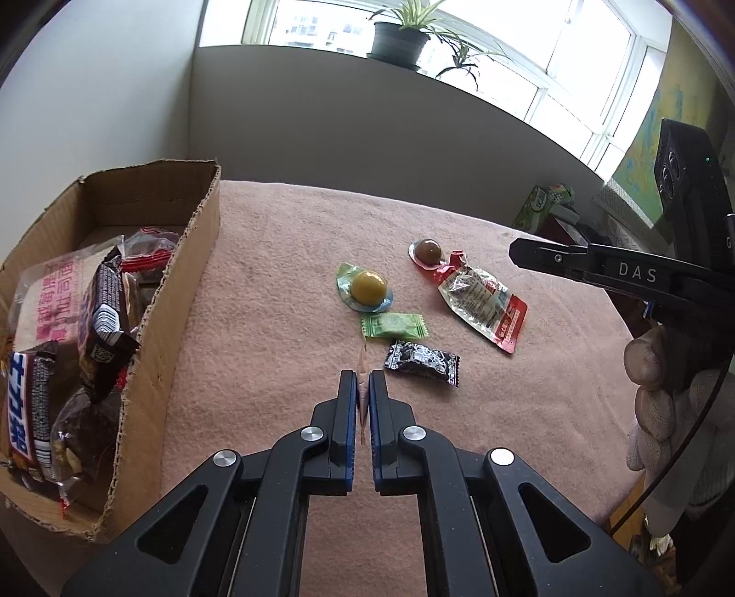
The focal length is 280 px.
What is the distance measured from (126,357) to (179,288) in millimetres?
60

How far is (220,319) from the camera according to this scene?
0.556ft

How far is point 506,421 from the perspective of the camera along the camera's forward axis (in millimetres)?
171

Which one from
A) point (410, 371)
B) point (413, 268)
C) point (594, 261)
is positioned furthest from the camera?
point (413, 268)

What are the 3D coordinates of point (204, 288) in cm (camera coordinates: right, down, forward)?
(-11.4, -1.2, 18.2)

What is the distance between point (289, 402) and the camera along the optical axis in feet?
0.482

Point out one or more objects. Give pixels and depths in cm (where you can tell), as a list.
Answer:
- black candy [421,362]: 17.8 cm
- cardboard box [152,349]: 9.4 cm
- thin pink packet [362,395]

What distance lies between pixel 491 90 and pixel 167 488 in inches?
73.43

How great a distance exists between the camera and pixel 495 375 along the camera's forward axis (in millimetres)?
197

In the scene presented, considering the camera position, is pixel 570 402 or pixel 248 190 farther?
pixel 248 190

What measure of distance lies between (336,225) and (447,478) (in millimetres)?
249

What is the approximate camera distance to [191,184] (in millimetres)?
194

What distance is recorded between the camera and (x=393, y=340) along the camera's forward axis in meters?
0.198

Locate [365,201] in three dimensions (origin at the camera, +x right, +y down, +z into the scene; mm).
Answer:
(4, -124, 322)

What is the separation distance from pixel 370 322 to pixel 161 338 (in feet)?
0.451

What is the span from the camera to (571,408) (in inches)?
7.52

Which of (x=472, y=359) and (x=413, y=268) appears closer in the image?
(x=472, y=359)

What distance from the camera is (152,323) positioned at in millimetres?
93
